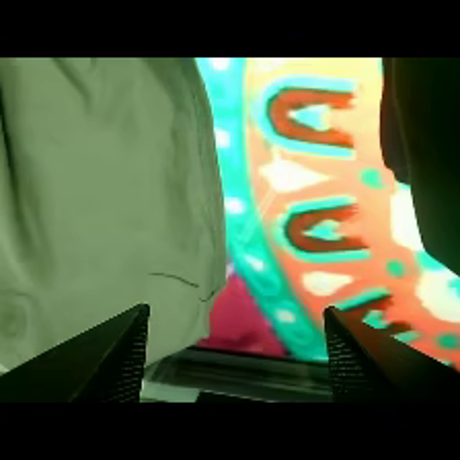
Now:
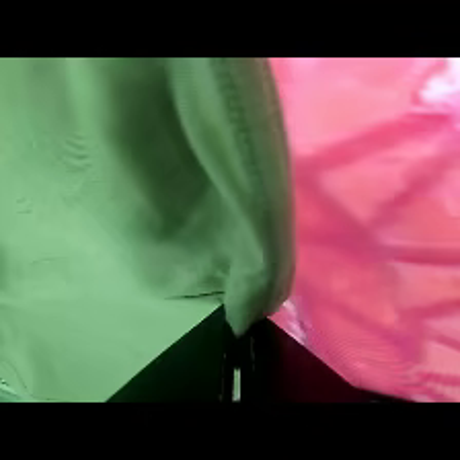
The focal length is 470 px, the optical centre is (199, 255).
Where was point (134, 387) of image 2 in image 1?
on the gripper
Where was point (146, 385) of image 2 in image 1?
on the gripper
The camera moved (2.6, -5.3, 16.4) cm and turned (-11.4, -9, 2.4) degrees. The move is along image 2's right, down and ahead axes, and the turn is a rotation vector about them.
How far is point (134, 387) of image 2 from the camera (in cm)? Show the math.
Same point in image 1: it moves with the camera, so can't triangulate
Depth by eye ≈ 10.2 cm
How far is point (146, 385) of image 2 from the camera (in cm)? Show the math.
Same point in image 1: it moves with the camera, so can't triangulate
Depth by eye ≈ 10.3 cm
